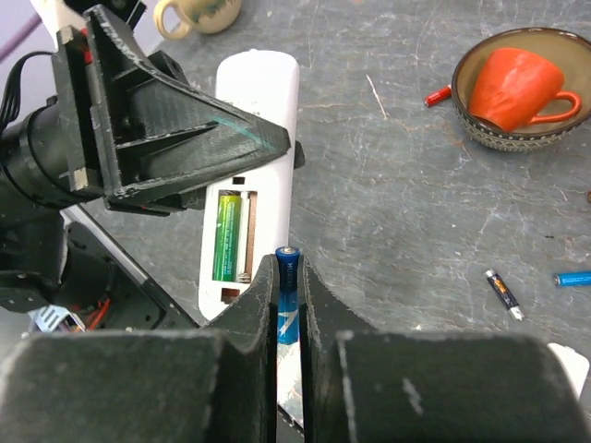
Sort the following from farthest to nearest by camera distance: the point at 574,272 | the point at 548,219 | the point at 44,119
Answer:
the point at 548,219 > the point at 574,272 > the point at 44,119

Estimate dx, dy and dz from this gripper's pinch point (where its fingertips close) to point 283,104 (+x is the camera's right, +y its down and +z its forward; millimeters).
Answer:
(-3, -76, 29)

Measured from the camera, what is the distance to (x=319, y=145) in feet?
1.314

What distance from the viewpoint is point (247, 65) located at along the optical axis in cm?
18.1

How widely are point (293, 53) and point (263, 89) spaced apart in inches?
13.03

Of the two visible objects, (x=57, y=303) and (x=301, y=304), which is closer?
(x=301, y=304)

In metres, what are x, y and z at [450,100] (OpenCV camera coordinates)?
(0.163, -0.127, 0.374)

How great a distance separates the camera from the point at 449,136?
359mm

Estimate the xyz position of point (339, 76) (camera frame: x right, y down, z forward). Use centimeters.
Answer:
(5.4, -17.5, 43.1)

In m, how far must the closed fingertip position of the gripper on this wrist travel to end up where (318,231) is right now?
0.214

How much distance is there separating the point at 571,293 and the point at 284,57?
0.277 m

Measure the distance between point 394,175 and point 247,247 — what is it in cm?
23.0

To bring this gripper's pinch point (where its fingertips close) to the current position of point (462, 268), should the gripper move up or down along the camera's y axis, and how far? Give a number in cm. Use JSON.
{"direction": "down", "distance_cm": 2.1}

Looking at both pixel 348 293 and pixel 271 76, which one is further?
pixel 348 293

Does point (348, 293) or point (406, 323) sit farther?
point (348, 293)

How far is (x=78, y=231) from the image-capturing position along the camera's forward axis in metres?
0.447

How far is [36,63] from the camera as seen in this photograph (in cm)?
51.6

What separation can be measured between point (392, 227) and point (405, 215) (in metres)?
0.017

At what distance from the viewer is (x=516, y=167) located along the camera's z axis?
0.327 metres

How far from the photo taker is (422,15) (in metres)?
0.430

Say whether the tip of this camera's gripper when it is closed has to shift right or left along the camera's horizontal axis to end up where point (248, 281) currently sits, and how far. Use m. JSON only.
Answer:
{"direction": "left", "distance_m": 0.019}

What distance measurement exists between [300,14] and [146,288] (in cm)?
41.1

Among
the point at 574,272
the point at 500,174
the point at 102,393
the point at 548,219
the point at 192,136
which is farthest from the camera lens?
the point at 500,174

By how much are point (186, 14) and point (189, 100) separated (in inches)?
15.55

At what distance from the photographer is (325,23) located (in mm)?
474

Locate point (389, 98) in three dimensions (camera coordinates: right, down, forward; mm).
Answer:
(105, -137, 397)

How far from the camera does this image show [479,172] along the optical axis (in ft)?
1.100
